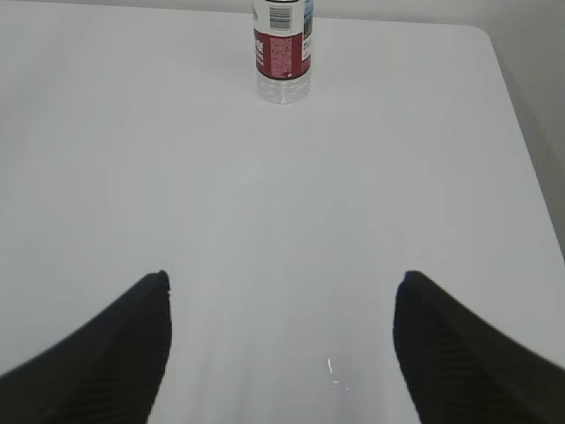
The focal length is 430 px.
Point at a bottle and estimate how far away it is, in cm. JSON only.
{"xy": [283, 21], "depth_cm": 42.7}
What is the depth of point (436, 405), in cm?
9.3
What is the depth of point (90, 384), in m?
0.074
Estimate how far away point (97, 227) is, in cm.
40.0
